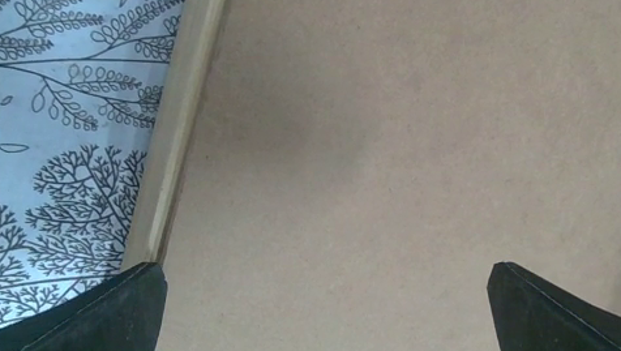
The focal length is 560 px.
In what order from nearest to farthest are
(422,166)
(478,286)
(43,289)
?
(43,289) → (422,166) → (478,286)

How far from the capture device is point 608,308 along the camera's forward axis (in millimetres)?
350

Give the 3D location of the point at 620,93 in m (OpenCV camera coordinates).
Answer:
(0.147, -0.039, 0.259)

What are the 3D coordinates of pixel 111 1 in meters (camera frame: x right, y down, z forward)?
(-0.048, -0.042, 0.141)

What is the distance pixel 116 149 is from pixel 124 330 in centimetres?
5.5

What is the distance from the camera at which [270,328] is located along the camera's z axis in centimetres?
20.1

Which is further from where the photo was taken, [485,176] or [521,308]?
[485,176]

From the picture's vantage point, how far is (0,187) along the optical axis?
14.3 centimetres

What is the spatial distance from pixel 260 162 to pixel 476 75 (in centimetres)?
8.9

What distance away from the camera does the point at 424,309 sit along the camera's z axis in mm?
244

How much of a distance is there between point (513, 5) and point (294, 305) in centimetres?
13.4

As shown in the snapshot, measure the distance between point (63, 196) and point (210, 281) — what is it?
0.171 feet

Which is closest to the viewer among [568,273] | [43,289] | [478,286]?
[43,289]

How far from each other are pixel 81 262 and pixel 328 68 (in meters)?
0.09

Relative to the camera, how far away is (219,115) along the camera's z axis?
0.16 metres

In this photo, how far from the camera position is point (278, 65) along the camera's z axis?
0.536 ft

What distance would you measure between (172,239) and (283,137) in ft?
0.15

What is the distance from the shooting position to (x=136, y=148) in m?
0.16

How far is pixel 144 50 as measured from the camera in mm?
149

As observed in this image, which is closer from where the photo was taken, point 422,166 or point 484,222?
point 422,166

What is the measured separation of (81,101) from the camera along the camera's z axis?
0.478ft

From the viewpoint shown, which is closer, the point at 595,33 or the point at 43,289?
the point at 43,289

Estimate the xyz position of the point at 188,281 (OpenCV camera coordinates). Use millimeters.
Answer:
(-38, 33, 176)
